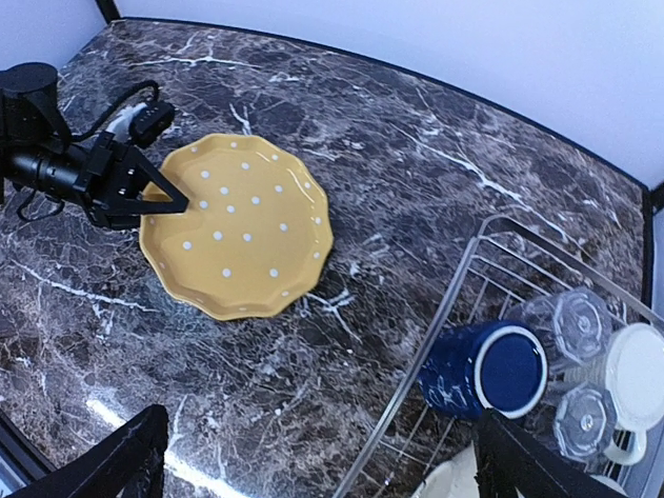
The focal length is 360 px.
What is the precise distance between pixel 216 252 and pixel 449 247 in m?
0.25

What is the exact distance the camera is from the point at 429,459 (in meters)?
0.31

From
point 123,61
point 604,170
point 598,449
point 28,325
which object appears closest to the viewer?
point 598,449

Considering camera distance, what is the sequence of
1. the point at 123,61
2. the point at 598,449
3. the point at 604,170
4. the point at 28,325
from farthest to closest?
1. the point at 123,61
2. the point at 604,170
3. the point at 28,325
4. the point at 598,449

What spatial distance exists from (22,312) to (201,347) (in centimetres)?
27.7

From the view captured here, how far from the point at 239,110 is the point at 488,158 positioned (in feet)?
1.14

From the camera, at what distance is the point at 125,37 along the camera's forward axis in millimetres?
561

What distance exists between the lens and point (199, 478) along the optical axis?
0.29 meters

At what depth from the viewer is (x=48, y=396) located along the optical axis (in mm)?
313

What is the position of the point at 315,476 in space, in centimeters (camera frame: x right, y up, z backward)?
(-1.5, -21.9, -30.0)

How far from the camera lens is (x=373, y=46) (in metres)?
0.52

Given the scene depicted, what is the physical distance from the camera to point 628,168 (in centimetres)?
45.8

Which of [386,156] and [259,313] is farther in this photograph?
[386,156]

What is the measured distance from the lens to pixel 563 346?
24.1 cm

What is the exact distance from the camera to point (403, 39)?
0.48 metres

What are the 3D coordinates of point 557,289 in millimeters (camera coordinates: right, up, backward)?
(271, -47, -374)

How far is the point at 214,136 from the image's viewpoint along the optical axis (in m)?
0.36

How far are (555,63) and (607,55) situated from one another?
0.08 meters

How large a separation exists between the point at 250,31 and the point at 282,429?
629 mm

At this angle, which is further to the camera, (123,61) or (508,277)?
(123,61)

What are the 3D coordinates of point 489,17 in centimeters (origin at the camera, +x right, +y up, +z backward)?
(21.5, 31.1, -38.6)

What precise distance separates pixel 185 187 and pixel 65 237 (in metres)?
0.22

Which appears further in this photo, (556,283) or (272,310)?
(556,283)
